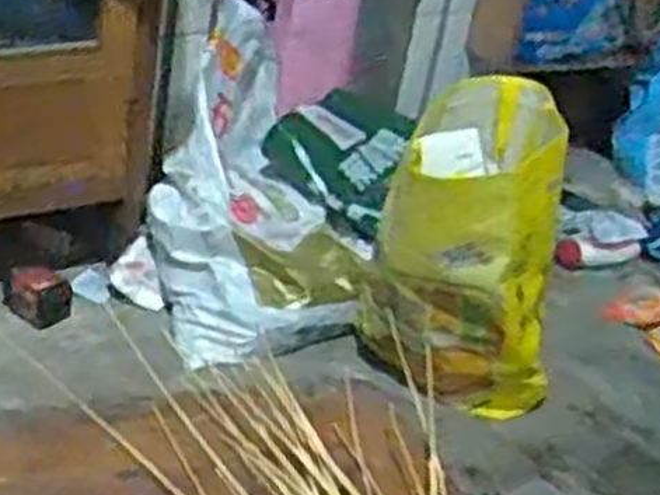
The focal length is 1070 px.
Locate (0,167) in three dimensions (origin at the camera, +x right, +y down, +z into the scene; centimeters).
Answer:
(-45.3, -11.0, 143.2)

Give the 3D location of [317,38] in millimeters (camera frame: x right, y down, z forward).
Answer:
(-32, -391, 2065)

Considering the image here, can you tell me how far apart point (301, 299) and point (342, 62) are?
683 mm

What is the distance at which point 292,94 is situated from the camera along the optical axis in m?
2.115

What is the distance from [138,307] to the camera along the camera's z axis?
62.72 inches

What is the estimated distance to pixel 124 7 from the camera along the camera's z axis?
1.420 m

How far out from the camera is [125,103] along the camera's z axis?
1.492 m

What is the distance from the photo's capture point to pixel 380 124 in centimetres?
203.9

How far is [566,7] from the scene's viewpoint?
6.470ft

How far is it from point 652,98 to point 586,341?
24.61 inches

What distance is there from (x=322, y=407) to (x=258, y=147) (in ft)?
3.139

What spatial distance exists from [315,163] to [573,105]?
575 millimetres

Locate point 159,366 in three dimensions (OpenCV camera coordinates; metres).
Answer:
(-0.166, 0.115, 1.011)

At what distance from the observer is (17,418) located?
2.894ft

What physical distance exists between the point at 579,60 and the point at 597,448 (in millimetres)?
771

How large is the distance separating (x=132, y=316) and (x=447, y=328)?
0.468 metres

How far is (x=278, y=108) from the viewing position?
6.794ft

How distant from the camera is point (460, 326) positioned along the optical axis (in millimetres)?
1460
